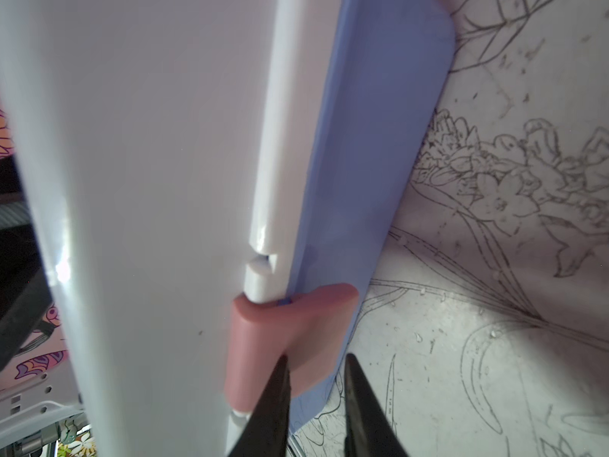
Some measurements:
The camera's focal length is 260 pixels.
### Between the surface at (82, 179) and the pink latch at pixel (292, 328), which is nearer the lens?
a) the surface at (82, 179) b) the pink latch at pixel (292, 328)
a

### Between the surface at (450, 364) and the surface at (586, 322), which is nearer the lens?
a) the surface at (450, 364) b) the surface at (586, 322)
b

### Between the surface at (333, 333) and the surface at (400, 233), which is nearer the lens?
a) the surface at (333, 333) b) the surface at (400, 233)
a

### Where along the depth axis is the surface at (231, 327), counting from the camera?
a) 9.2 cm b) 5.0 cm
a

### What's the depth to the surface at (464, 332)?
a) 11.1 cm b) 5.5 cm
a

